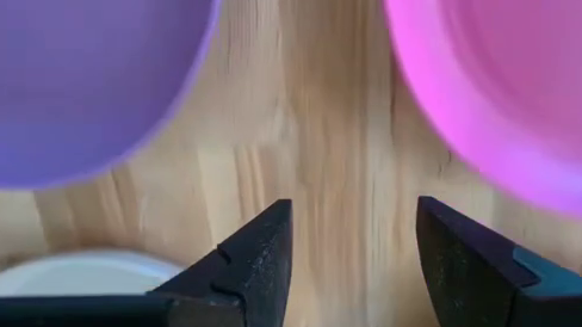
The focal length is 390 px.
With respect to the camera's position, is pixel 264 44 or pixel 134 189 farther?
pixel 134 189

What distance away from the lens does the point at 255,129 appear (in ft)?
0.578

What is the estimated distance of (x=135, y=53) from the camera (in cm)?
16.6

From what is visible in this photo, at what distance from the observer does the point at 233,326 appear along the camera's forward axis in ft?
0.179

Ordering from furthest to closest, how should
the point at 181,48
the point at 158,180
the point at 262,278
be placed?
the point at 158,180 > the point at 181,48 > the point at 262,278

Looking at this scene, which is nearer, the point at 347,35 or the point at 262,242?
the point at 262,242

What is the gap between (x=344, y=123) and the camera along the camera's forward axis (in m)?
0.170

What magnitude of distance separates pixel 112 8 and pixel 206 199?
9.3 cm

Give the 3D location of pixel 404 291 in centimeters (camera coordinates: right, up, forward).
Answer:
(5.9, -6.6, 19.8)

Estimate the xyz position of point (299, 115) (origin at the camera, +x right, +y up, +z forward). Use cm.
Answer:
(0.4, 2.2, 17.1)

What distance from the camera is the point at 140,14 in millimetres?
163

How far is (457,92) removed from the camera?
0.475 ft

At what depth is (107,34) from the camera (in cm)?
16.7

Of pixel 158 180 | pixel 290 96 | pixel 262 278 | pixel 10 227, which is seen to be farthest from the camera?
pixel 10 227

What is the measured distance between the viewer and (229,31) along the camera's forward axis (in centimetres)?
16.2

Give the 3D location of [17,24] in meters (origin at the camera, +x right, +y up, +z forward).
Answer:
(-0.118, 0.060, 0.172)

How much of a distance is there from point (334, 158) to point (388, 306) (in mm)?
88

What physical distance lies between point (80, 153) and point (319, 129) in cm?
10.1

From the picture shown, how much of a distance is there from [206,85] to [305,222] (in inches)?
3.13

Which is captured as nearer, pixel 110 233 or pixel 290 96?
pixel 290 96

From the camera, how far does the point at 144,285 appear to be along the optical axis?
0.657 feet

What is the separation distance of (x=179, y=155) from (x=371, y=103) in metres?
0.092

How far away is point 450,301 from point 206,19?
0.114 m
